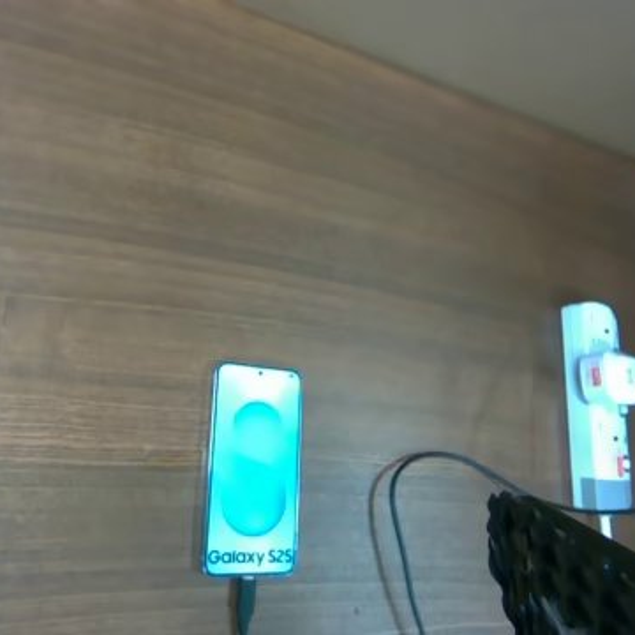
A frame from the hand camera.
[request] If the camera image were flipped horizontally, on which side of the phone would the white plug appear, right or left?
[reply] Left.
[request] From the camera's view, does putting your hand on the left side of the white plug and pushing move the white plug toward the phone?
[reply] No.
